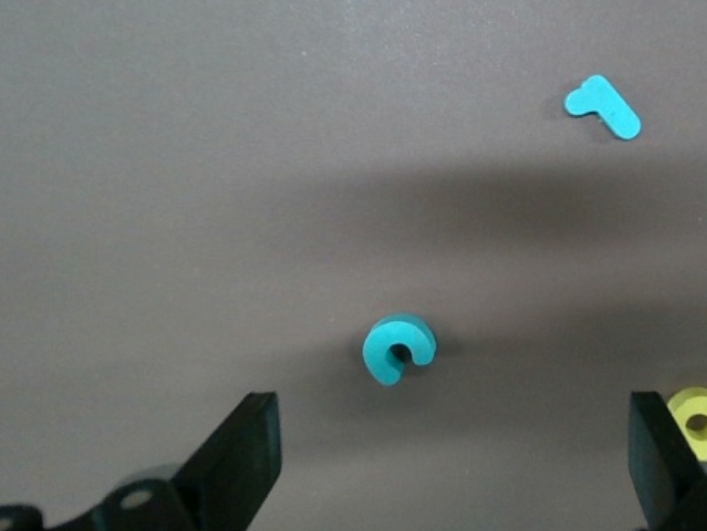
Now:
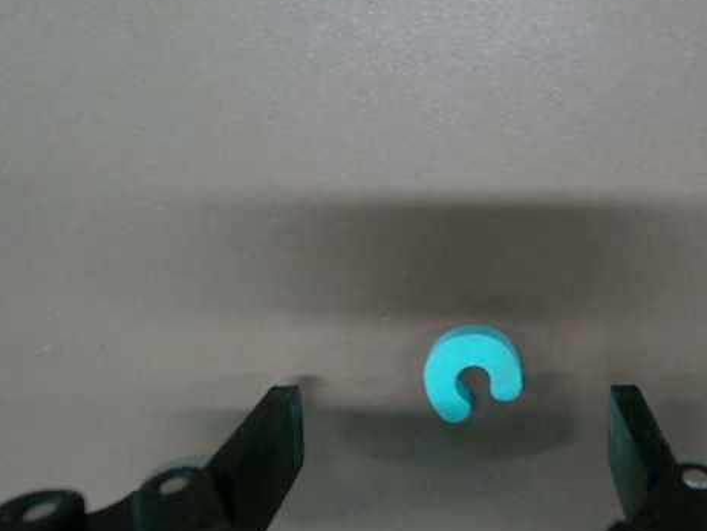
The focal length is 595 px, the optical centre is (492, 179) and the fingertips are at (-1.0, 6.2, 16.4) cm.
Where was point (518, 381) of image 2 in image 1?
[431, 351]
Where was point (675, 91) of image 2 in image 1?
[513, 123]
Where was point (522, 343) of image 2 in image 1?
[432, 322]
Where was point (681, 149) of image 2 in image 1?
[527, 157]
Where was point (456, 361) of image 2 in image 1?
[386, 341]
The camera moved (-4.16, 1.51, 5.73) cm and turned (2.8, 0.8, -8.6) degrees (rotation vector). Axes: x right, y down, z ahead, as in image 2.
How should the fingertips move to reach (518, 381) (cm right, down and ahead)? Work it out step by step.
In image 1: (431, 351)
Lens distortion: small
With the camera's turn undone = (431, 351) rotated by (-2.8, -0.8, 8.6) degrees = (394, 371)
Shift in x = 394 - 518 = -124 px
Pixels from centre = 394 - 492 = -98 px
Depth = (focal length * move right - pixels from centre * move ahead) / shift = (595 * (-4.16) - (-98) * 5.73) / (-124) = (-2475.2 - (-561.54)) / (-124) = -1913.66 / (-124) = 15.4 cm
Right of the camera = (x - centre x) * depth / focal length = (518 - 492) * 15.4 / 595 = 0.7 cm
Down from the camera = (y - centre y) * depth / focal length = (381 - 179) * 15.4 / 595 = 5.2 cm
From the fingertips = (right, down, depth) - fingertips = (0.7, 5.2, 15.4) - (-1.0, 6.2, 16.4) = (1.7, -1.0, -1.0) cm
If I closed now, would that point be between the fingertips? yes
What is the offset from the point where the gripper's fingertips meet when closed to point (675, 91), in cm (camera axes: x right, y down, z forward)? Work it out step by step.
In image 1: (513, 123)
Lens distortion: small
With the camera's turn undone = (513, 123) rotated by (-2.8, -0.8, 8.6) degrees = (511, 155)
Shift in x = 511 - 675 = -164 px
Pixels from centre = 511 - 492 = 19 px
Depth = (focal length * move right - pixels from centre * move ahead) / shift = (595 * (-4.16) - 19 * 5.73) / (-164) = (-2475.2 - 108.87) / (-164) = -2584.07 / (-164) = 15.8 cm
Right of the camera = (x - centre x) * depth / focal length = (675 - 492) * 15.8 / 595 = 4.9 cm
Down from the camera = (y - centre y) * depth / focal length = (91 - 179) * 15.8 / 595 = -2.3 cm
From the fingertips = (right, down, depth) - fingertips = (4.9, -2.3, 15.8) - (-1.0, 6.2, 16.4) = (5.9, -8.5, -0.6) cm
If I closed now, would that point be between the fingertips? no
